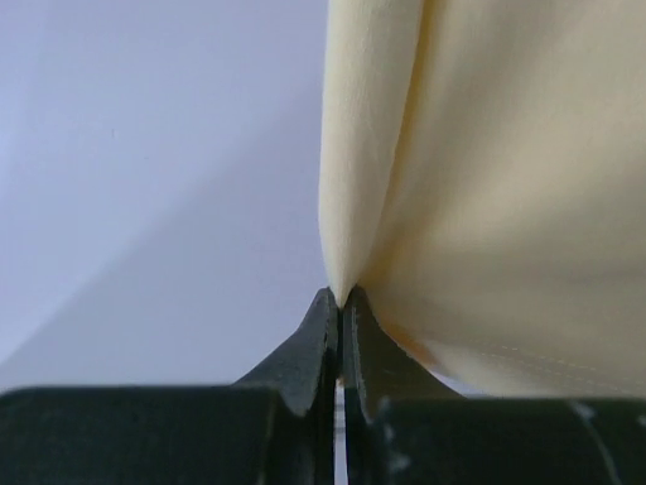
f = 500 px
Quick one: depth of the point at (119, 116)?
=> roughly 34.1 cm
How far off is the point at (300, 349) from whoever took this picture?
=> roughly 9.7 cm
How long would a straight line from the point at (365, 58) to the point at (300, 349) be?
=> roughly 6.5 cm
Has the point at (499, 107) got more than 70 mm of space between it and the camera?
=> yes
